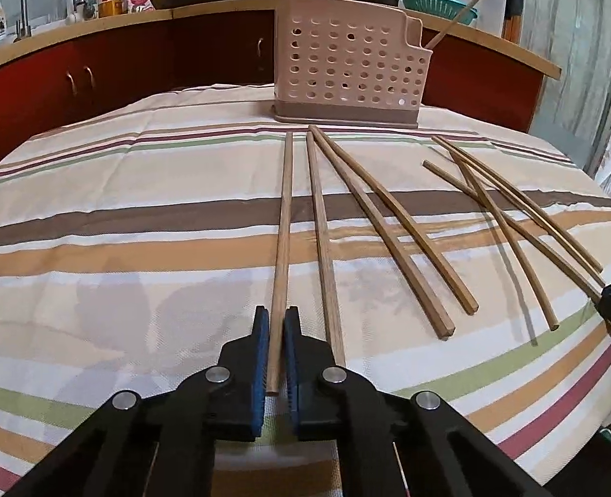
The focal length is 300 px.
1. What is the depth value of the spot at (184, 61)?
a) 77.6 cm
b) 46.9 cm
a
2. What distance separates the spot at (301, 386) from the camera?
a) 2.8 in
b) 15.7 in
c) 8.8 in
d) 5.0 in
a
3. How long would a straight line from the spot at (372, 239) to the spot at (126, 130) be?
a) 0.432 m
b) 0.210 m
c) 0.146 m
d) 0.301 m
d
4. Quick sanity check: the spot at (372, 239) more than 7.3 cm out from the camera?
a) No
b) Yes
b
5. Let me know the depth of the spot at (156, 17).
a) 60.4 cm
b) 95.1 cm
a
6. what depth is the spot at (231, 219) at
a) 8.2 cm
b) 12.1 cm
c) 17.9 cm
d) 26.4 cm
c
